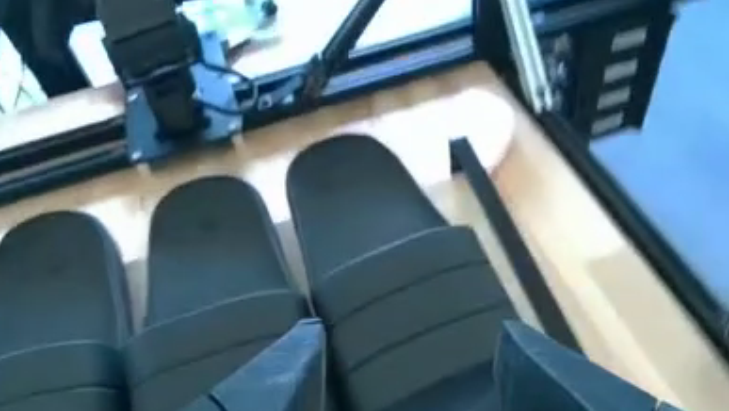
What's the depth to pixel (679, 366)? The depth is 436 millimeters.
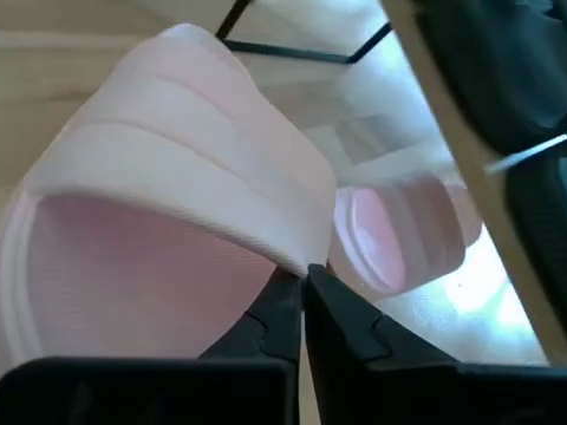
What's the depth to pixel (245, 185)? The depth is 116 millimeters.
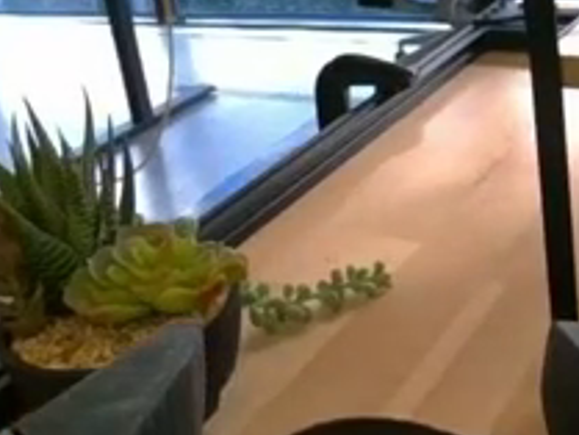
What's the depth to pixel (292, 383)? The depth is 395 millimeters.
